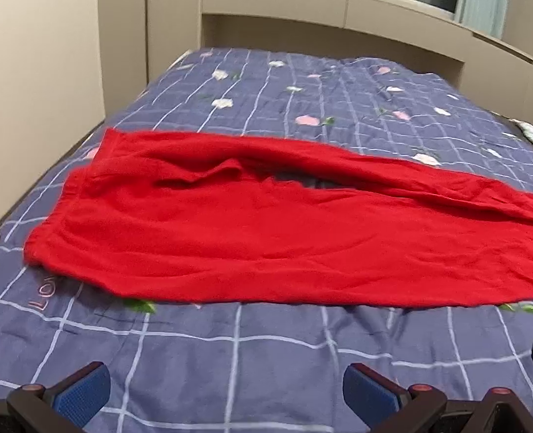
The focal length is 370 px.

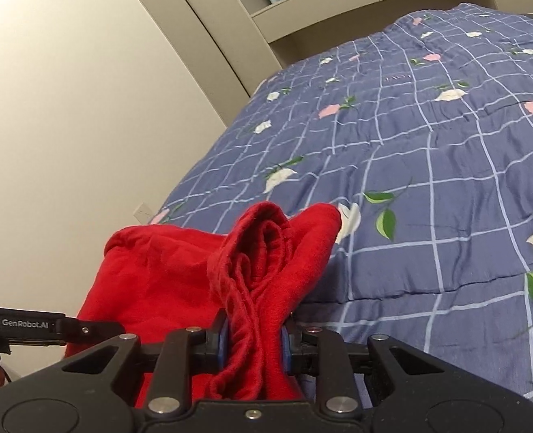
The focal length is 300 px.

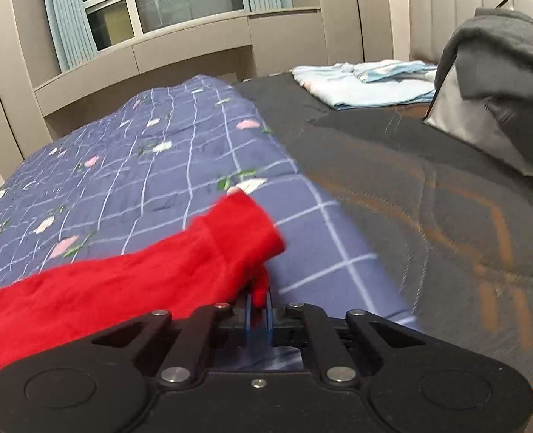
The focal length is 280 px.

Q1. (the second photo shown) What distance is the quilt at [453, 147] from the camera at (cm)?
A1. 27.1

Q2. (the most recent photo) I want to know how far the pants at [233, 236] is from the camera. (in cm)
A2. 17.0

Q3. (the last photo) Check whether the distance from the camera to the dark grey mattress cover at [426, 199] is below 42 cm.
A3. Yes.

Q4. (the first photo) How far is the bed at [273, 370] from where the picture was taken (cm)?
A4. 21.9

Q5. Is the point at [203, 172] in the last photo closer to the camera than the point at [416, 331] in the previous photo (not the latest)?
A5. No.

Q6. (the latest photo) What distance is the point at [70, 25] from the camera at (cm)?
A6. 127.4

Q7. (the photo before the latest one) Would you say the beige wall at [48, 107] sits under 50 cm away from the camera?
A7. No.

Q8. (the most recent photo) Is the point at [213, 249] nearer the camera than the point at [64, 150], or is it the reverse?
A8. point at [213, 249]

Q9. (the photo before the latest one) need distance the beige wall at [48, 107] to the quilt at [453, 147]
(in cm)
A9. 137.3

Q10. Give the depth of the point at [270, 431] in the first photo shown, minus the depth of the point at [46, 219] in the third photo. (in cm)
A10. -19.9

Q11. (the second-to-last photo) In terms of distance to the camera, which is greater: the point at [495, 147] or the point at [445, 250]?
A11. point at [495, 147]

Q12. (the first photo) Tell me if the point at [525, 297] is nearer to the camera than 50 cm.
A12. Yes.

